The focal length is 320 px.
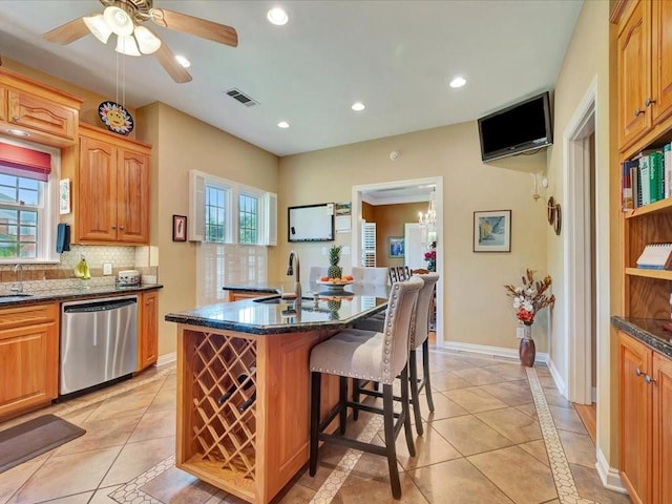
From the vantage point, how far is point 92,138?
3.11m

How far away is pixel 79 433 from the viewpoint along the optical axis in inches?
86.3

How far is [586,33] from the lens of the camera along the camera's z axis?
2.11 m

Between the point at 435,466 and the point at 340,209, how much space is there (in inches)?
145

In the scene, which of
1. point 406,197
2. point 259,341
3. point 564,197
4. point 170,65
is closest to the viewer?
point 259,341

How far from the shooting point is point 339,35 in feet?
8.15

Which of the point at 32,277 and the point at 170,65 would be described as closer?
the point at 170,65

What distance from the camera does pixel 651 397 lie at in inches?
51.8

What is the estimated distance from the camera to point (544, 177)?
12.0 ft

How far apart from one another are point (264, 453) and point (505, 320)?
342 centimetres

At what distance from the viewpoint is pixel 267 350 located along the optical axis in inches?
58.1

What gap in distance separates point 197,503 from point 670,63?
112 inches

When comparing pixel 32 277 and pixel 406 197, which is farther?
pixel 406 197

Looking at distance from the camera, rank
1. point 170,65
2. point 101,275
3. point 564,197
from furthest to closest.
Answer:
point 101,275 > point 564,197 > point 170,65

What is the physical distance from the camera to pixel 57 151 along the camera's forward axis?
121 inches

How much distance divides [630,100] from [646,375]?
1.29 meters

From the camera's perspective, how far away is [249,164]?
4.91 meters

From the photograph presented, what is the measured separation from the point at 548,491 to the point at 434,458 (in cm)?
58

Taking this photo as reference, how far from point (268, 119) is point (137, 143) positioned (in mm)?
1518

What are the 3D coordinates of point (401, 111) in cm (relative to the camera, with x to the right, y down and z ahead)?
(79, -169, 382)

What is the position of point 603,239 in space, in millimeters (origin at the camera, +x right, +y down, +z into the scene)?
(1496, -68, 1769)

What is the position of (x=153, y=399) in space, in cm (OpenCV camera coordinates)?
(-157, 127, 272)

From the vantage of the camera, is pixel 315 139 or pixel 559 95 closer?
pixel 559 95
